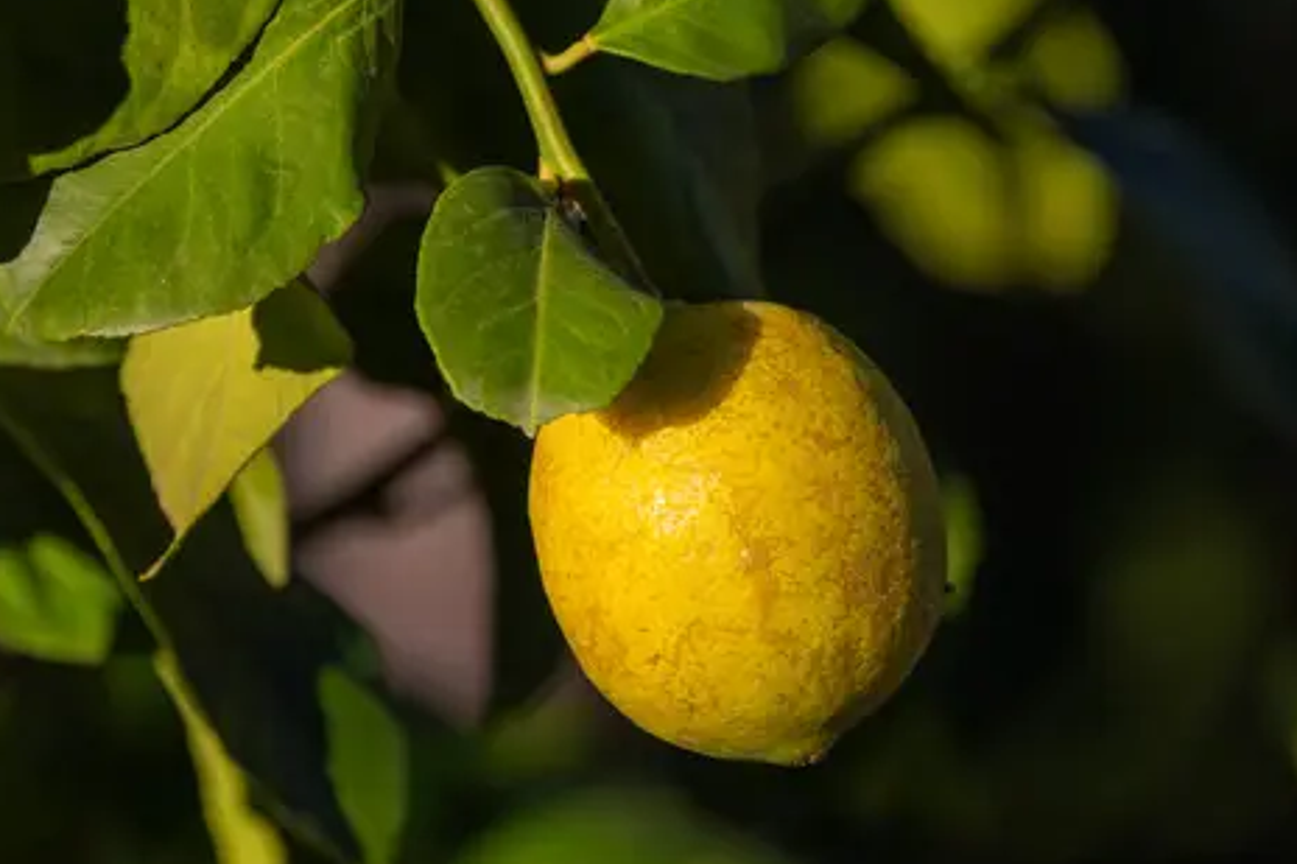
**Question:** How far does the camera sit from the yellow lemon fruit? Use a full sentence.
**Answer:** The yellow lemon fruit has a depth from the camera of 24.7 in.

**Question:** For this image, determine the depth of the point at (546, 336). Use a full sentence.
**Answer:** The distance between the lens and the point at (546, 336) is 24.0 in.

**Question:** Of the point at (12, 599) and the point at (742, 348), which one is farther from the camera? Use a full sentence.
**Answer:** Of the point at (742, 348) and the point at (12, 599), the one with the larger depth is the point at (12, 599).

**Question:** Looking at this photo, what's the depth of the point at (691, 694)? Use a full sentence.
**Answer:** The distance between the lens and the point at (691, 694) is 24.9 in.

